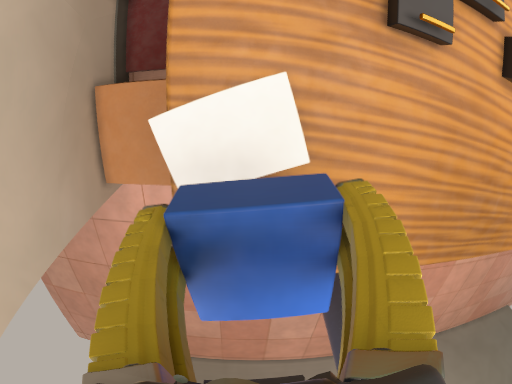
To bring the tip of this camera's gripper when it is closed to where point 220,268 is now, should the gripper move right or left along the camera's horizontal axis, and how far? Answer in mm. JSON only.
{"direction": "left", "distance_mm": 20}

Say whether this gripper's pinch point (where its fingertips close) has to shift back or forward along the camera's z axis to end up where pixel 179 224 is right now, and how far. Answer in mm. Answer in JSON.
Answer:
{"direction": "back", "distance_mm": 25}

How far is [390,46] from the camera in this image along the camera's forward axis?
253 millimetres

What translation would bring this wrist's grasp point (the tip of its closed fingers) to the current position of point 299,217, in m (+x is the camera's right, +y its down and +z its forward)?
(0.021, -0.009, -0.026)

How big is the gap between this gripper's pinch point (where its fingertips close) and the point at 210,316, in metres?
0.07

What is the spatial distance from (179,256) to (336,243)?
85 mm

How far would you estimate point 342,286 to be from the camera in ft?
0.37

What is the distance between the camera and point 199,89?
278mm

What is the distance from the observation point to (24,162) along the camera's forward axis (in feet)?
1.37

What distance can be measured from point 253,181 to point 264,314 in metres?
0.09

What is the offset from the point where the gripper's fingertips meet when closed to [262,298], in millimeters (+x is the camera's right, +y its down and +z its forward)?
(4, 45, 0)

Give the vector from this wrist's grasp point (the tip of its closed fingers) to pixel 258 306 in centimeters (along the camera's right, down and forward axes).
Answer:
(0.1, 5.2, 0.4)

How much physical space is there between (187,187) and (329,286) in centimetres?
10.4

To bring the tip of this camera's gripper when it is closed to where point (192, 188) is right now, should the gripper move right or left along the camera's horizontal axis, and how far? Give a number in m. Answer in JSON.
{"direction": "left", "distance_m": 0.037}

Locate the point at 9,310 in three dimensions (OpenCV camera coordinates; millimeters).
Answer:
(-561, 270, 328)

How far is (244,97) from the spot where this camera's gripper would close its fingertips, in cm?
19.0

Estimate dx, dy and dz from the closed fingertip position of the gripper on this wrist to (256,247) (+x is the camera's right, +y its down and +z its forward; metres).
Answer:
(0.000, 0.008, -0.018)

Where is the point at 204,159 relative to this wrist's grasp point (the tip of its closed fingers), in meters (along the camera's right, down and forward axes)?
(-0.066, -0.062, 0.169)

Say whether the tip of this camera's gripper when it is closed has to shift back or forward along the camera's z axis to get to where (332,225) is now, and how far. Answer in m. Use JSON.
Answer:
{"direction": "back", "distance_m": 0.023}

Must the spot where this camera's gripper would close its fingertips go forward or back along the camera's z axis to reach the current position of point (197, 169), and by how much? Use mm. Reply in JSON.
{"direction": "forward", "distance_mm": 175}
